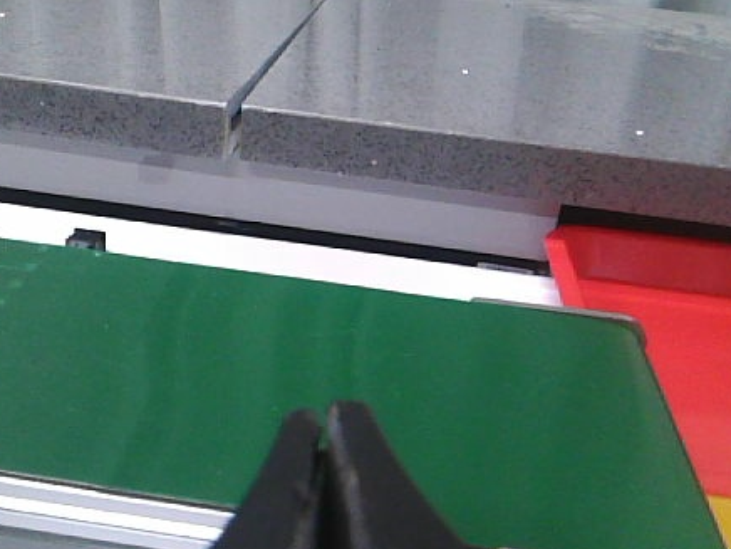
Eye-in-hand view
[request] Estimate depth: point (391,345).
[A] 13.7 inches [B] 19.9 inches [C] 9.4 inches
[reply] A
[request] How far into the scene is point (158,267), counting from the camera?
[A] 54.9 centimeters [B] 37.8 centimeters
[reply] B
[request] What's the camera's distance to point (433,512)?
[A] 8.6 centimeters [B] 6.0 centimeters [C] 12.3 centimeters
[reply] A
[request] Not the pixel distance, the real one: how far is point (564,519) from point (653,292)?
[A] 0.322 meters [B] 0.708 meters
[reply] A
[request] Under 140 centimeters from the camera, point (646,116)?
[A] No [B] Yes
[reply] B
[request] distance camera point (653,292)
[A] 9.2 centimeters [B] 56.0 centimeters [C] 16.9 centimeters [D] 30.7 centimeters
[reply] B
